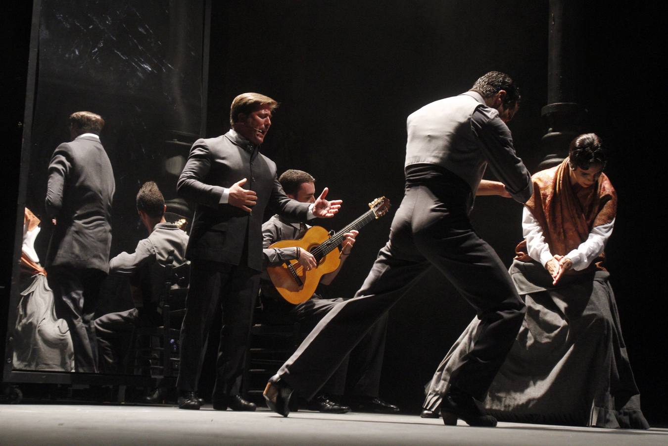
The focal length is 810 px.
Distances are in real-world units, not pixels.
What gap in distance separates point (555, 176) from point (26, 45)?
3.14 m

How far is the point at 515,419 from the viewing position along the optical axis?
4.23 m

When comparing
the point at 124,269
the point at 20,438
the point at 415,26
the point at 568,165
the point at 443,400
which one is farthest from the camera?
the point at 415,26

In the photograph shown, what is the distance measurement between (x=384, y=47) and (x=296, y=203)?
2.37m

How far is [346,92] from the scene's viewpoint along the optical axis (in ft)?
22.1

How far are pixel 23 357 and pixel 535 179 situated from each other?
10.1ft

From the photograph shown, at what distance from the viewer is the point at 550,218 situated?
4355 millimetres

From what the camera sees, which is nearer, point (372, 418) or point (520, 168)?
point (520, 168)

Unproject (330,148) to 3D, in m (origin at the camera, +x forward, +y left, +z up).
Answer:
(6.75, 0.03, 0.62)

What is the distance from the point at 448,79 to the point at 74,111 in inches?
110

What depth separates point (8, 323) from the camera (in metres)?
4.55

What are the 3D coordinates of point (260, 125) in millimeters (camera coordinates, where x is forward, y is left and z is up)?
(4707, 428, 567)

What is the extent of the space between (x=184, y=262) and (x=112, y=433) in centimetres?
320

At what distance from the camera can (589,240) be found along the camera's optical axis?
422 cm

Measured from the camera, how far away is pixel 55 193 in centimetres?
479

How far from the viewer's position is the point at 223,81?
711 centimetres

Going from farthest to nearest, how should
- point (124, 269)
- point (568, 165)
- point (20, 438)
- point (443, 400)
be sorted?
point (124, 269) > point (568, 165) > point (443, 400) > point (20, 438)

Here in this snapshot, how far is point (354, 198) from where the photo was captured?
6574 mm

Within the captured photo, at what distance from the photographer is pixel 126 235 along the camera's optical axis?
528 centimetres

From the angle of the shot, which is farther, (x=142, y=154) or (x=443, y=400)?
(x=142, y=154)

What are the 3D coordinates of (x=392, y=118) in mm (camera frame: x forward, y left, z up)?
(6453, -465, 832)

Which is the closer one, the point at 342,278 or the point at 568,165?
the point at 568,165

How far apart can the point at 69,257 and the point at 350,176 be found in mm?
2527
